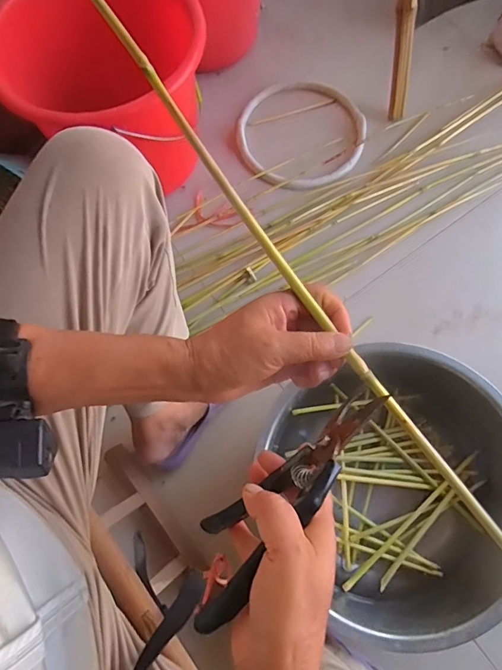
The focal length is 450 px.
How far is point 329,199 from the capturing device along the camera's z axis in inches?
35.09

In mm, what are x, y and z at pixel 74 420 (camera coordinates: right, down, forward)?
(-159, 77, 407)

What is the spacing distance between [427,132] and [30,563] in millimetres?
997

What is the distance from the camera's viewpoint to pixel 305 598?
24.7cm

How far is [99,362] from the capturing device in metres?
0.302

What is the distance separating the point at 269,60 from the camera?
3.412ft

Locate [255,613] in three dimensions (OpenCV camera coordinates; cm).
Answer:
(0.2, 15.6, 25.3)

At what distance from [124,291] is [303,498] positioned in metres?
0.256

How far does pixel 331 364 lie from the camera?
33.7 cm

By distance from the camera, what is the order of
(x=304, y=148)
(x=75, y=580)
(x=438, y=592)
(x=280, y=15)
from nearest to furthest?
(x=75, y=580)
(x=438, y=592)
(x=304, y=148)
(x=280, y=15)

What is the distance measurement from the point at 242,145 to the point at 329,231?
26.3cm

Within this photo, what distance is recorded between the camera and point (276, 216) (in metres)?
0.883

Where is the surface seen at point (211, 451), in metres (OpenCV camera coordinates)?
(-0.069, 0.204, 0.792)

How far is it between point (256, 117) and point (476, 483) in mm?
815

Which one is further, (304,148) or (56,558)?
(304,148)

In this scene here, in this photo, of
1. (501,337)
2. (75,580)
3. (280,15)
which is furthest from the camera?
(280,15)

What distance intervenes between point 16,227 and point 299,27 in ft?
3.380

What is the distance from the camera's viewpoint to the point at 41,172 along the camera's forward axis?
1.279ft

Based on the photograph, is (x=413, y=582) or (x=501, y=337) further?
(x=501, y=337)

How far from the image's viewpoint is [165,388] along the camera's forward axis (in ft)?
1.044

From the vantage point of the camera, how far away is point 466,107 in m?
0.944

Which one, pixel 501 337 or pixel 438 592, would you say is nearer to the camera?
pixel 438 592

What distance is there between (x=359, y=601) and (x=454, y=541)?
0.175 metres
